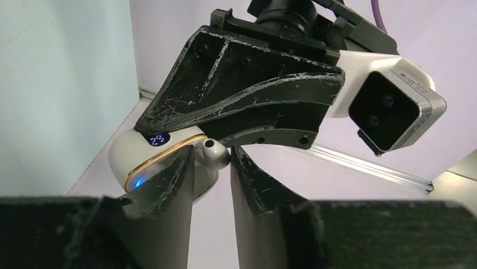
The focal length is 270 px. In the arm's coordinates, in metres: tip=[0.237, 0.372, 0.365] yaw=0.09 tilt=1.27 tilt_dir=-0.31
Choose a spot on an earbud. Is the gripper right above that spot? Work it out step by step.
Earbud: pixel (213, 160)
Spot straight below the gripper: (203, 147)
Gap right in the image ~ -0.006 m (as if seen from straight overhead; perspective puts the point's pixel right of the landing spot)
Gap up in the image ~ 0.008 m (as if seen from straight overhead; perspective puts the point's pixel below the landing spot)
Image right, in the arm's axes = (cos(yaw), sin(yaw)) = (cos(0.09), sin(0.09)) = (0.996, 0.090)
Image up, in the arm's axes = (-sin(yaw), cos(yaw)) = (-0.090, 0.996)
Move = gap right * image right + gap up * image up = -0.006 * (0.996, 0.090) + 0.008 * (-0.090, 0.996) = (-0.007, 0.007) m
Target = tip + move = (0.237, 0.372) + (-0.007, 0.007) = (0.230, 0.379) m
Length of the move = sqrt((-0.007)**2 + 0.007**2) = 0.010 m
Lined up (within 0.02 m)? 0.010 < 0.02, so yes
